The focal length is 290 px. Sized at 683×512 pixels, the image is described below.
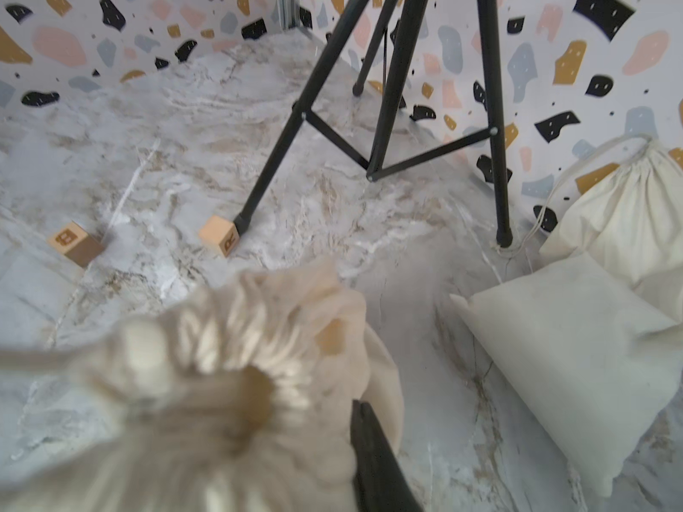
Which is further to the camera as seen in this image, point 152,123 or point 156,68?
point 156,68

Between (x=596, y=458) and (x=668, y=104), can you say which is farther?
(x=668, y=104)

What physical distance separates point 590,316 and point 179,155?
496 millimetres

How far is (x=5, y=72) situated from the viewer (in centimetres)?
42.8

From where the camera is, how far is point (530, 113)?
0.37 m

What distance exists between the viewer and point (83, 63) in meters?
0.48

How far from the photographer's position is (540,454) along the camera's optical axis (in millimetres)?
274

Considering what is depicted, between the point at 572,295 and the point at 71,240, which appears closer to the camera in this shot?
the point at 572,295

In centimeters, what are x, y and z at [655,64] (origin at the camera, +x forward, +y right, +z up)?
(26.9, 29.1, 16.6)

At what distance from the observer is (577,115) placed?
33.1 cm

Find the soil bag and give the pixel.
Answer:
(208, 421)

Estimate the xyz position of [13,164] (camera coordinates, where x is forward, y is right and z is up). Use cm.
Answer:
(37.3, -43.5, 11.3)

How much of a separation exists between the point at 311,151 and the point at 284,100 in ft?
0.39

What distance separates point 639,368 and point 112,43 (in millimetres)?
787

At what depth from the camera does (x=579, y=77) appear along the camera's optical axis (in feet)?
1.03

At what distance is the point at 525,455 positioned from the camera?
27.3 centimetres

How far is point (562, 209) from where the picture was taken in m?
0.39

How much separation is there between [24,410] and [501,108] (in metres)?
0.50
